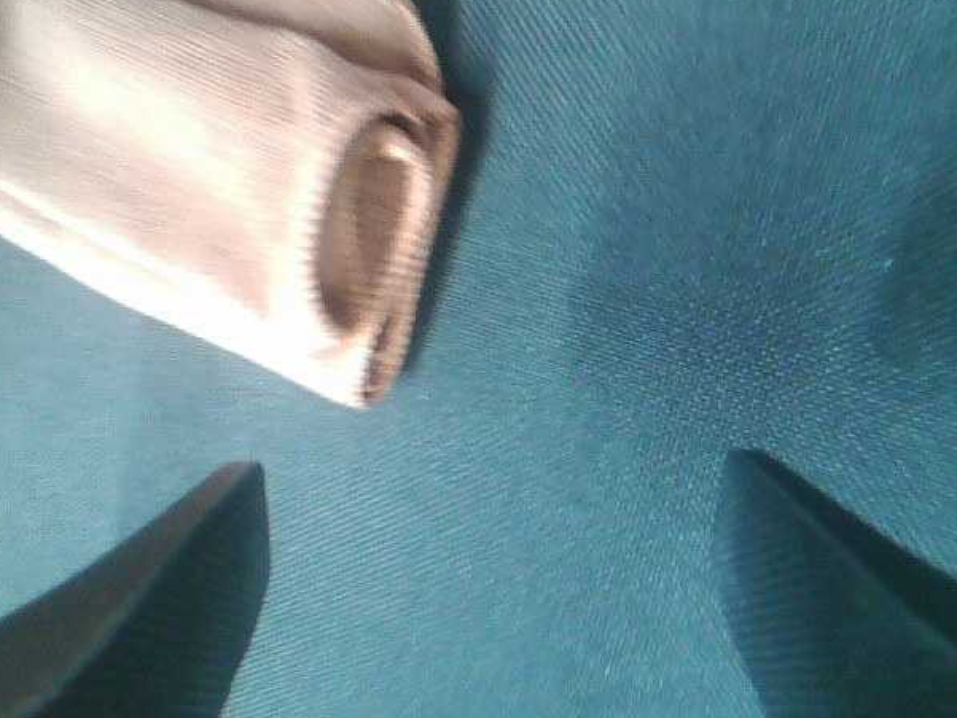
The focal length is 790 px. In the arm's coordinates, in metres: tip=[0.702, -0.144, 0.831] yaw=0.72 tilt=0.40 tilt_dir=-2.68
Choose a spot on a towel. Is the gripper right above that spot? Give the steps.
Towel: at (179, 196)
Spot straight below the gripper: (609, 351)
Offset right in the picture ≈ -0.104 m
Offset up in the picture ≈ 0.036 m
Picture right, in the arm's axes = (cos(yaw), sin(yaw)) = (cos(0.72), sin(0.72)) = (0.752, 0.659)
Picture up, in the arm's axes = (-sin(yaw), cos(yaw)) = (-0.659, 0.752)
Move = offset right * picture right + offset up * picture up = -0.104 * (0.752, 0.659) + 0.036 * (-0.659, 0.752) = (-0.102, -0.041) m
New position = tip + move = (0.702, -0.144) + (-0.102, -0.041) = (0.600, -0.185) m
Length of the move = sqrt((-0.102)^2 + (-0.041)^2) = 0.110 m
Lined up (within 0.02 m)? 0.110 >= 0.02, so no
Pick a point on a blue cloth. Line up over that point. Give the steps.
Blue cloth: at (717, 244)
Spot straight below the gripper: (609, 351)
Offset right in the picture ≈ 0.023 m
Offset up in the picture ≈ 0.029 m
Picture right, in the arm's axes = (cos(yaw), sin(yaw)) = (cos(0.72), sin(0.72)) = (0.752, 0.659)
Picture up, in the arm's axes = (-sin(yaw), cos(yaw)) = (-0.659, 0.752)
Move = offset right * picture right + offset up * picture up = 0.023 * (0.752, 0.659) + 0.029 * (-0.659, 0.752) = (-0.002, 0.037) m
New position = tip + move = (0.702, -0.144) + (-0.002, 0.037) = (0.700, -0.107) m
Length of the move = sqrt((-0.002)^2 + 0.037^2) = 0.037 m
Lined up before moving (within 0.02 m)? 0.037 >= 0.02, so no
